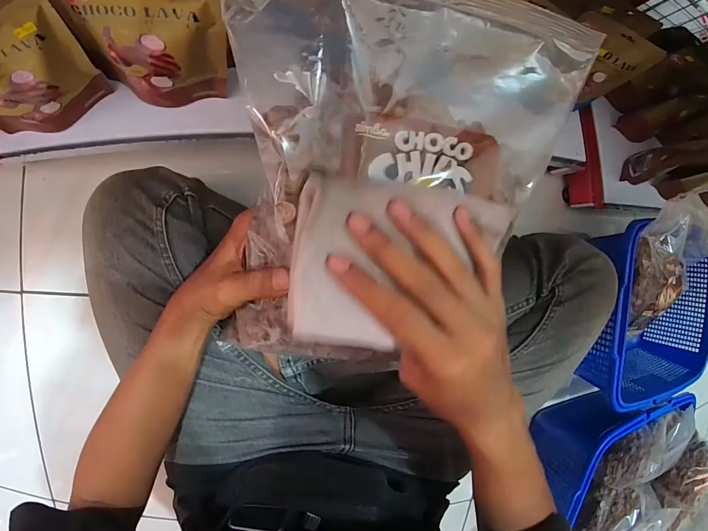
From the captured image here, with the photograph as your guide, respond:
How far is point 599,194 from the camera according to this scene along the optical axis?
624 mm

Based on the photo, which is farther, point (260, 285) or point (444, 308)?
point (260, 285)

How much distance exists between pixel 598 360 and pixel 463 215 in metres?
0.468

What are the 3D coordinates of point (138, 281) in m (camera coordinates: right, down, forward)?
(-0.211, 0.016, 0.355)

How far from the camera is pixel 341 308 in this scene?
0.781ft

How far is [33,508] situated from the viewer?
23.1 centimetres

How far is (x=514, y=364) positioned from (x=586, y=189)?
1.298ft

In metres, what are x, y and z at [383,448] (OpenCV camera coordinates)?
(0.041, 0.208, 0.426)

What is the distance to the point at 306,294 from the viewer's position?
0.234 meters

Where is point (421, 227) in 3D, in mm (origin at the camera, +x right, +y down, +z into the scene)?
(43, -24, 252)

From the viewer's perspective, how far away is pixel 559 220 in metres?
0.680

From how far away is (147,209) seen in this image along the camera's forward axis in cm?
36.0

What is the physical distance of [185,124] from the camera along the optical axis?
0.416 m

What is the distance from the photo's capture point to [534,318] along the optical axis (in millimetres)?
422

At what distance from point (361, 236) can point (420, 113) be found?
0.093 m

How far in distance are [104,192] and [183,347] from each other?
0.186 m

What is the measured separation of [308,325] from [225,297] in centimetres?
10.8

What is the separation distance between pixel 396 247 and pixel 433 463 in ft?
1.095

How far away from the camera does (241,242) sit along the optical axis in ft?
1.100
